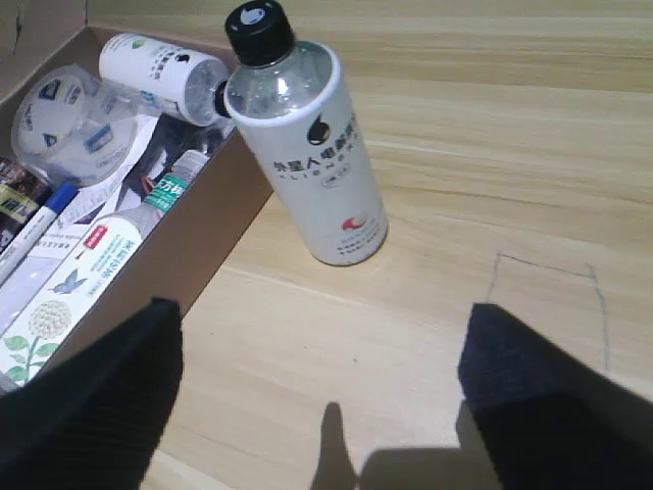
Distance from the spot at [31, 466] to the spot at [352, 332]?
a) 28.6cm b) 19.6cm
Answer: a
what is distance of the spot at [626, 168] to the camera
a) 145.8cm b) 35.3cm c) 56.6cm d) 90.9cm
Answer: b
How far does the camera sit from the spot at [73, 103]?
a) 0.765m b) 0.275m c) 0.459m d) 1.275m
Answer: c
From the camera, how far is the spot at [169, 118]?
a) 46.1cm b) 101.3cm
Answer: a
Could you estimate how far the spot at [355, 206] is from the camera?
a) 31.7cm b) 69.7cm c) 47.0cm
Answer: a
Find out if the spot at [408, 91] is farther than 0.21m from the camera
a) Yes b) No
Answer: a
